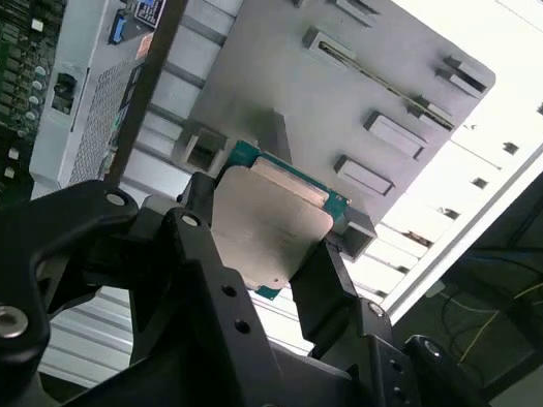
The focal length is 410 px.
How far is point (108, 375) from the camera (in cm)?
57.4
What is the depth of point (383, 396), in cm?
8.1
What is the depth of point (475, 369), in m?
1.713
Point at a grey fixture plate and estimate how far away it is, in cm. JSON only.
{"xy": [264, 69], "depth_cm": 34.8}
